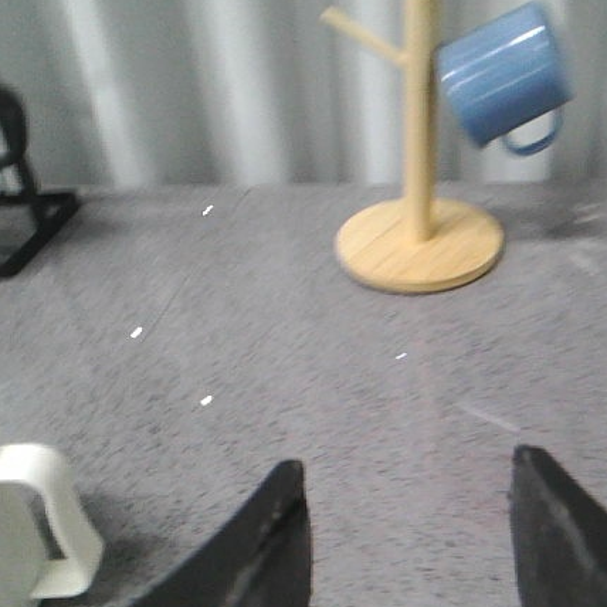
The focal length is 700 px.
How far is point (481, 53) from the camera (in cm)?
42.5
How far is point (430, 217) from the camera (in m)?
0.521
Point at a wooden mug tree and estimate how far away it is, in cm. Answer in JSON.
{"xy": [417, 243], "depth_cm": 52.7}
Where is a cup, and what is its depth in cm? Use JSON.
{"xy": [4, 572], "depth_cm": 27.8}
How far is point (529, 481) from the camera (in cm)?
10.0
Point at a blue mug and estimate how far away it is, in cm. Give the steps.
Position in the image: (502, 73)
Edge pixels: (457, 114), (564, 62)
Apparent size = √((564 - 457)² + (114 - 62)²) = 119 px
Real size ≈ 7.1 cm
Depth = focal length × real size / apparent size = 700 × 7.1 / 119 = 41.8 cm
